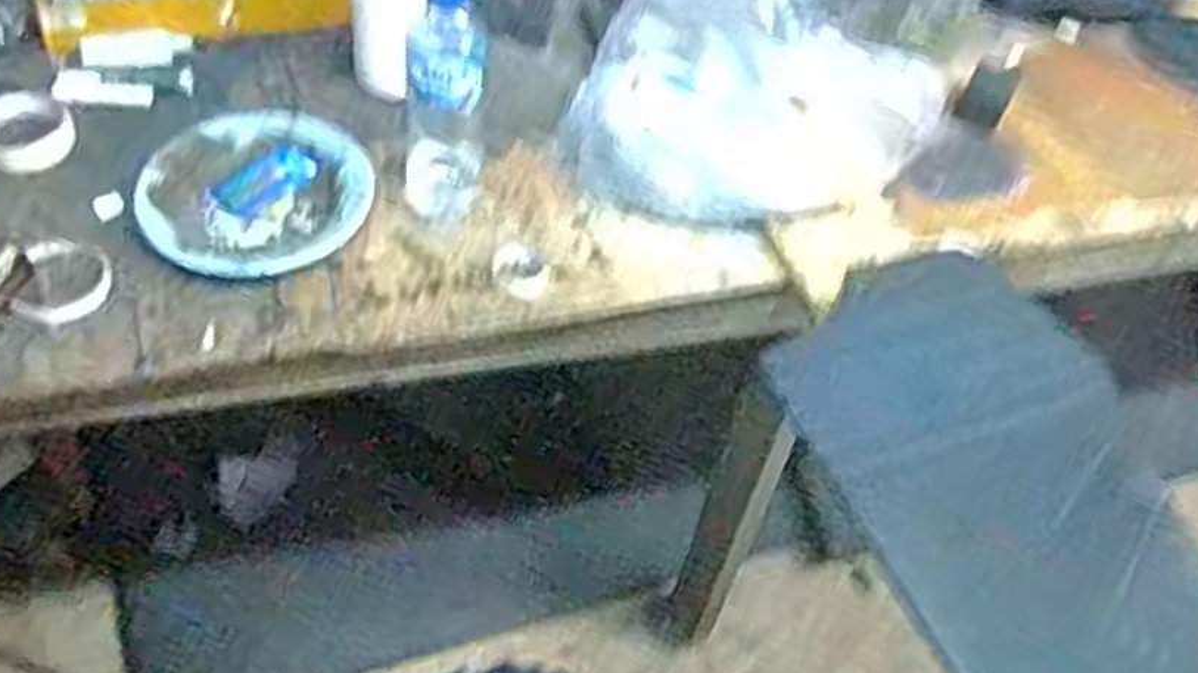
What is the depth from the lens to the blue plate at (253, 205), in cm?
96.2
